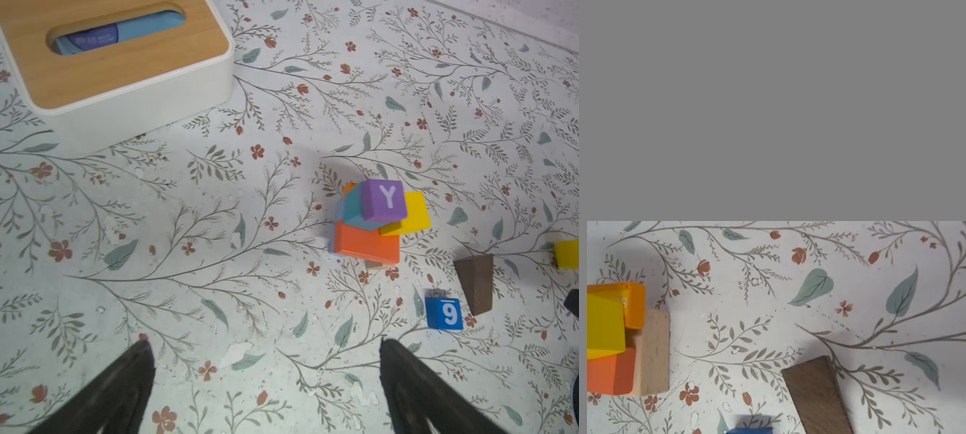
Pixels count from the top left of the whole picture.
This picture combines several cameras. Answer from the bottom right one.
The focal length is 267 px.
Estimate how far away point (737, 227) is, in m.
0.208
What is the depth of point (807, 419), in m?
0.174
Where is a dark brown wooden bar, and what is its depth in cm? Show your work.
Pixel: (818, 406)
Opposite edges: (798, 415), (843, 400)
Apparent size = √((843 - 798)² + (415 - 400)²) = 47 px
True size ≈ 3.0 cm
Depth = focal length · true size / apparent size = 267 · 3.0 / 47 = 17.0 cm
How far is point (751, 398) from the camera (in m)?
0.197
